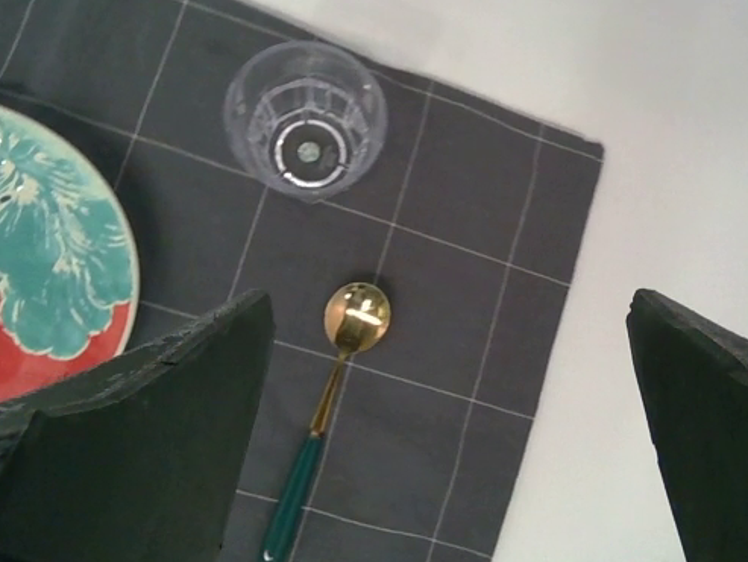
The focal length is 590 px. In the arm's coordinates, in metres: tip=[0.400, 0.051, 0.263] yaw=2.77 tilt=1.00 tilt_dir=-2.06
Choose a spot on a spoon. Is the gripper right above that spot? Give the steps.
Spoon: at (358, 309)
Spot straight below the gripper: (379, 294)
Error right in the picture ≈ -0.013 m
Error up in the picture ≈ -0.009 m
Picture right, in the arm's axes = (cos(yaw), sin(yaw)) = (cos(2.77), sin(2.77)) = (-0.932, 0.363)
Picture up, in the arm's axes = (-sin(yaw), cos(yaw)) = (-0.363, -0.932)
Move = error right × picture right + error up × picture up = -0.013 × (-0.932, 0.363) + (-0.009) × (-0.363, -0.932) = (0.015, 0.004) m
Goal = tip + move = (0.400, 0.051) + (0.015, 0.004) = (0.415, 0.055) m
Length of the move = √(0.015² + 0.004²) = 0.016 m
Lined up (within 0.02 m)? 0.016 < 0.02, so yes
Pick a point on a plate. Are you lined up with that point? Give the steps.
Plate: at (52, 260)
Spot straight below the gripper: (379, 294)
Error right in the picture ≈ -0.194 m
Error up in the picture ≈ 0.019 m
Picture right, in the arm's axes = (cos(yaw), sin(yaw)) = (cos(2.77), sin(2.77)) = (-0.932, 0.363)
Picture up, in the arm's axes = (-sin(yaw), cos(yaw)) = (-0.363, -0.932)
Move = error right × picture right + error up × picture up = -0.194 × (-0.932, 0.363) + 0.019 × (-0.363, -0.932) = (0.174, -0.088) m
Goal = tip + move = (0.400, 0.051) + (0.174, -0.088) = (0.574, -0.037) m
Length of the move = √(0.174² + (-0.088)²) = 0.195 m
Lined up (within 0.02 m)? 0.195 ≥ 0.02, so no
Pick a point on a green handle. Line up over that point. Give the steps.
Green handle: at (281, 530)
Spot straight below the gripper: (379, 294)
Error right in the picture ≈ -0.058 m
Error up in the picture ≈ -0.147 m
Picture right, in the arm's axes = (cos(yaw), sin(yaw)) = (cos(2.77), sin(2.77)) = (-0.932, 0.363)
Picture up, in the arm's axes = (-sin(yaw), cos(yaw)) = (-0.363, -0.932)
Move = error right × picture right + error up × picture up = -0.058 × (-0.932, 0.363) + (-0.147) × (-0.363, -0.932) = (0.107, 0.116) m
Goal = tip + move = (0.400, 0.051) + (0.107, 0.116) = (0.507, 0.167) m
Length of the move = √(0.107² + 0.116²) = 0.158 m
Lined up before moving (within 0.02 m)? 0.158 ≥ 0.02, so no
